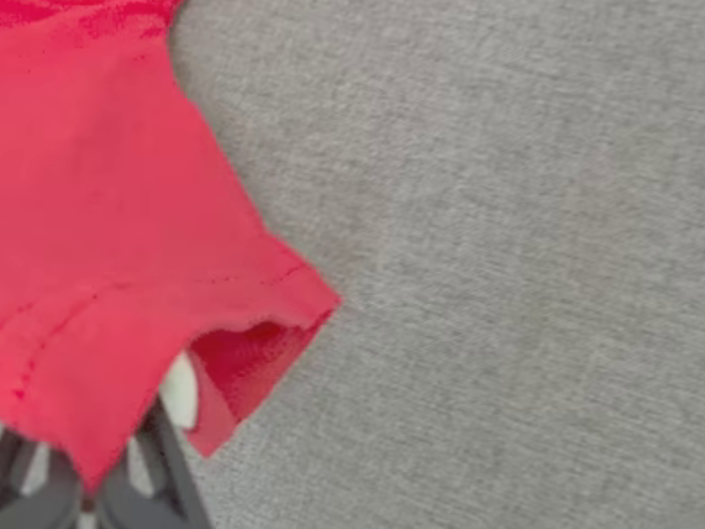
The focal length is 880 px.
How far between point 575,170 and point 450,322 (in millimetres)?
44

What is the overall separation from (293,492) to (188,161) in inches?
3.25

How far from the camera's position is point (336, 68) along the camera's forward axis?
222 mm

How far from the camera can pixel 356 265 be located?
21.8 centimetres

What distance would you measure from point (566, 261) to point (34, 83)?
132 millimetres

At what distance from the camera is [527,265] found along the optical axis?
216 millimetres

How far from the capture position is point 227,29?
8.83 inches

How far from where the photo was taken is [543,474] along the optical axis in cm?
21.2

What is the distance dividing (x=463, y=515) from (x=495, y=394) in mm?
28

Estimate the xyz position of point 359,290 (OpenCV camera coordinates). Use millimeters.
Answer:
(1, 6, 218)

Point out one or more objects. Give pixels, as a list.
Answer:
- leg hem [190, 344]

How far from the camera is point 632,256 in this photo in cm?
21.6

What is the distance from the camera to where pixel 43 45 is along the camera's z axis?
0.699 ft

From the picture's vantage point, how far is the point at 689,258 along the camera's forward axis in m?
0.21

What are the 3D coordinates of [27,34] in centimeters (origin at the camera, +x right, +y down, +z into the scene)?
(-8.2, -6.0, 21.3)
